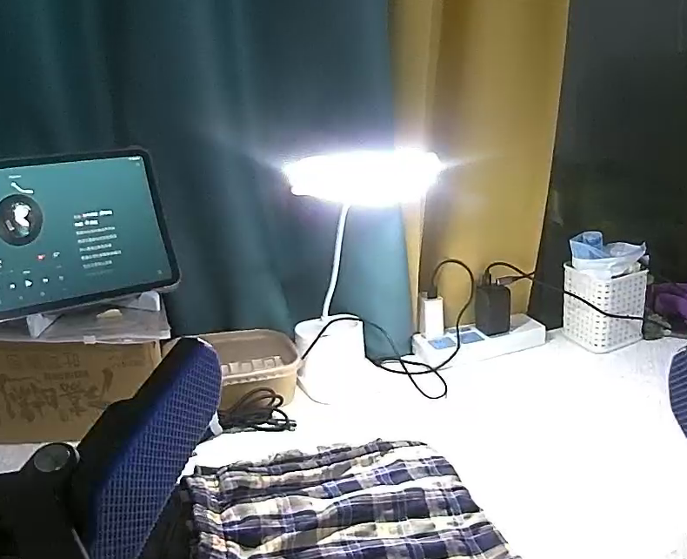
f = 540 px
estimated 3D distance, the white basket at (x=604, y=297) to the spot at pixel (x=68, y=434):
69.8 centimeters
distance from camera to the spot at pixel (x=468, y=279):
75.0 centimeters
power strip (x, y):
(x=476, y=340)
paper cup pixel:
Paper cup not visible
tablet in view:
Yes
depth at the spot at pixel (x=333, y=458):
45.6 centimeters
pixel of the lit desk lamp:
(x=363, y=175)
viewer distance to the cardboard box at (x=42, y=384):
50.3 centimeters
